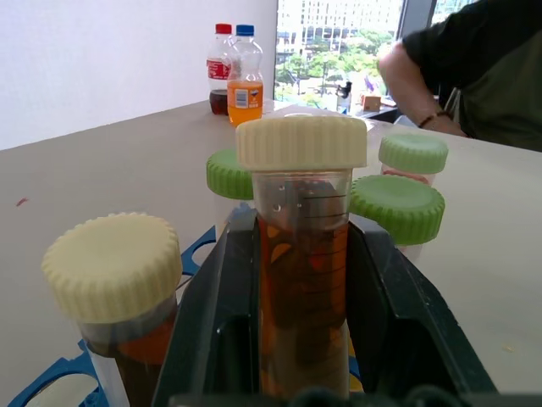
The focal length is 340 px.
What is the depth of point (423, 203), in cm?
14.3
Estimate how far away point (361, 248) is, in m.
0.076
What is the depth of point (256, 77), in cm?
60.1
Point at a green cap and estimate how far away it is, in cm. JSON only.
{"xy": [411, 153], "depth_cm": 19.8}
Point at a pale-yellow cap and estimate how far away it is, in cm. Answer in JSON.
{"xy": [113, 266], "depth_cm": 9.3}
